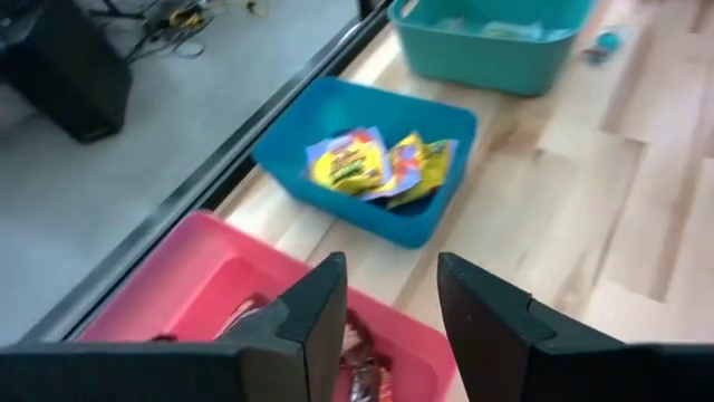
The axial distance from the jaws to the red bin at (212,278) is 210 millimetres.
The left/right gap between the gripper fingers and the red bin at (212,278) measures 156 millimetres left.
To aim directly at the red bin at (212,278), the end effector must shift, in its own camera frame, down.
